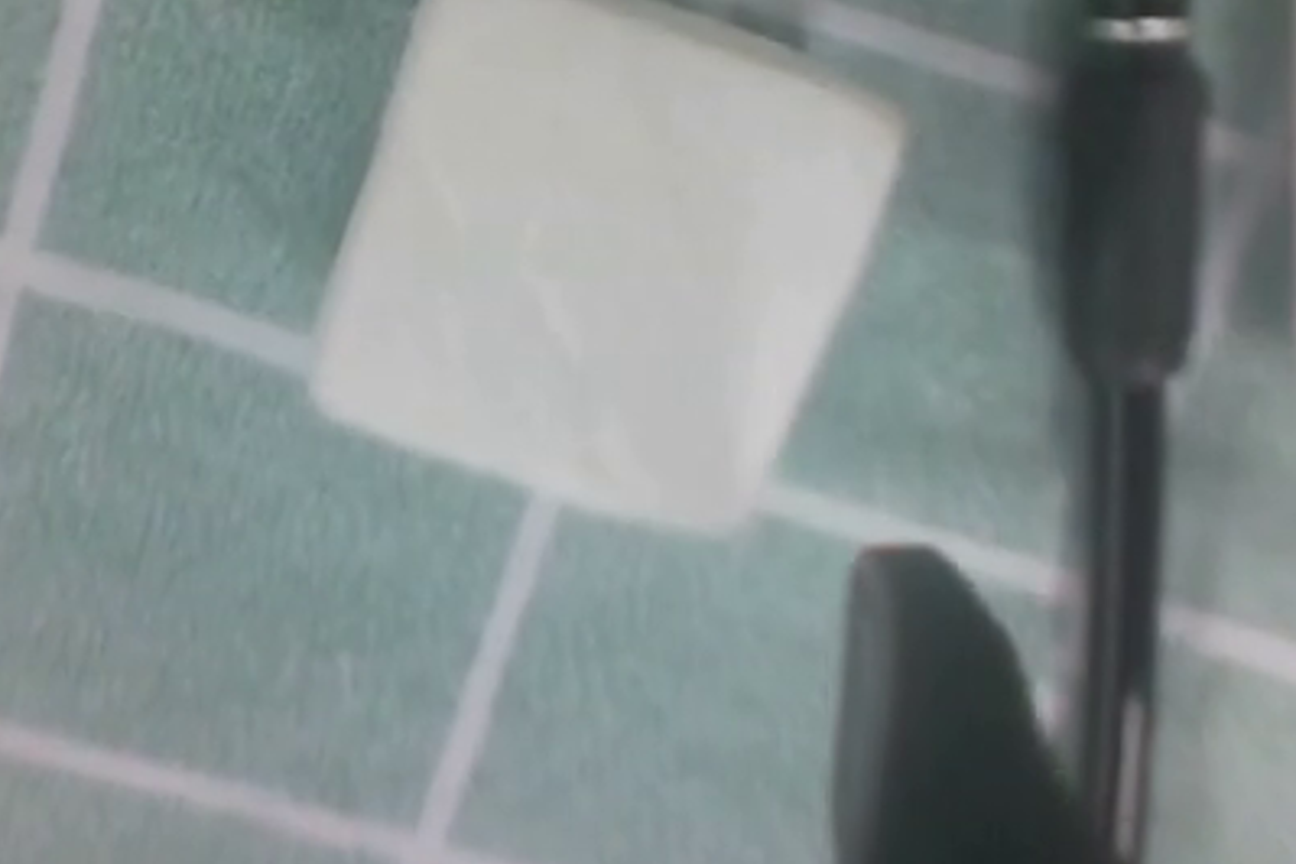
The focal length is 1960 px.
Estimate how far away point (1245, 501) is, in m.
0.220
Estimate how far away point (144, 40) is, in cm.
21.9
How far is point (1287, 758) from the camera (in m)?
0.222
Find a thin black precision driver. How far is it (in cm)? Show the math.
Pixel: (1135, 92)
Opposite edges: (1067, 303), (1193, 303)
Size in the image = 1193 - 1067 = 126 px
Physical size ≈ 1.3 cm
Distance = focal length * physical size / size in the image = 1960 * 1.3 / 126 = 20.2 cm
